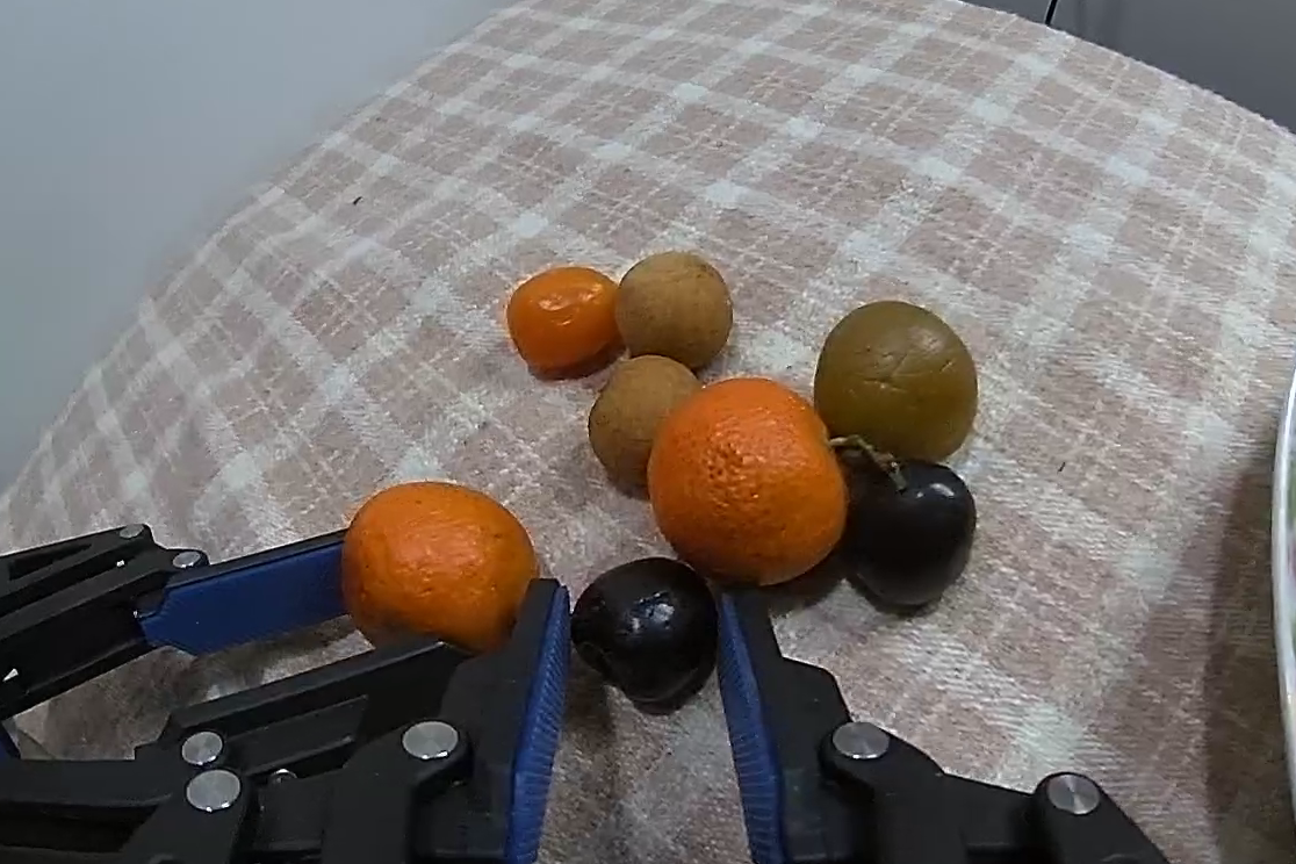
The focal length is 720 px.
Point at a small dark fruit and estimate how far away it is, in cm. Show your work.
Position in the image: (643, 621)
Edge pixels: (607, 679), (698, 573)
Size in the image = √((698 − 607)² + (679 − 573)²) = 140 px
Actual size ≈ 2.4 cm
Depth = focal length × actual size / size in the image = 720 × 2.4 / 140 = 12.3 cm
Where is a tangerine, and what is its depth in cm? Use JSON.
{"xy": [438, 559], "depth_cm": 11.8}
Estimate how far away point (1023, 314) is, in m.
0.150
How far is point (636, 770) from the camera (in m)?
0.118
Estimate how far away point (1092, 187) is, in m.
0.165
